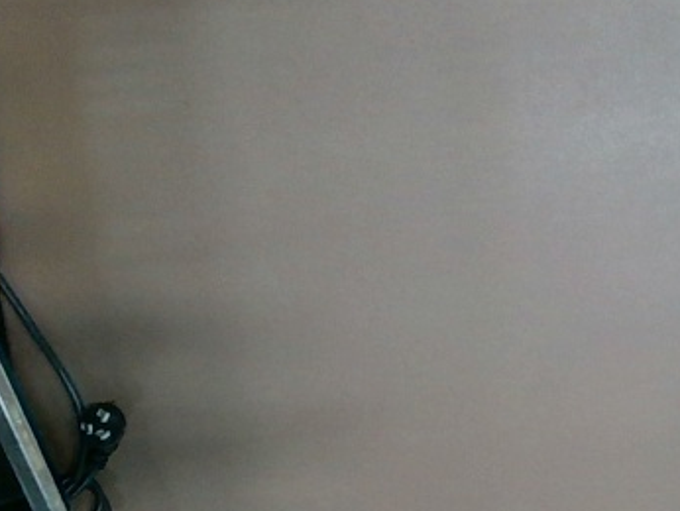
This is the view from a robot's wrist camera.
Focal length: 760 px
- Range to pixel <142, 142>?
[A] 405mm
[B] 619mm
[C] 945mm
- B
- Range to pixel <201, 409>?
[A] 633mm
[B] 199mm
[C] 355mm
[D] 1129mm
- A
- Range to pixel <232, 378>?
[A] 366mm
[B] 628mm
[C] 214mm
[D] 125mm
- B
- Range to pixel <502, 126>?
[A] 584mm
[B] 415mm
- A
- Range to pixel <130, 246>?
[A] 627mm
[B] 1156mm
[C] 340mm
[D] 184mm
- A
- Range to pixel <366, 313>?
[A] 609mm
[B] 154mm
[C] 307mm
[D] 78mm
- A
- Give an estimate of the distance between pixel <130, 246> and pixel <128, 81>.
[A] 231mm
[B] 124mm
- B
